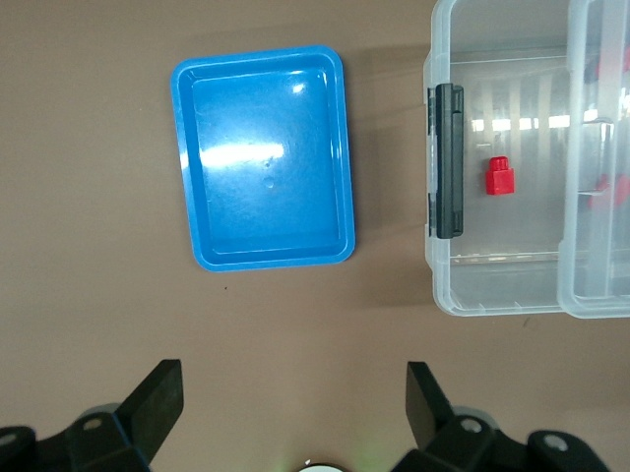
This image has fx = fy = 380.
width check, the blue tray at (261, 115) vs 600mm: is it wider
(yes/no) No
How far from the camera would you say the blue tray at (261, 115) is? Roughly is fine. Reply in plain English. I'd estimate 606mm.
real length of the small bright red plastic block at (499, 177)? Roughly is fine. Reply in plain English. I'd guess 57mm.
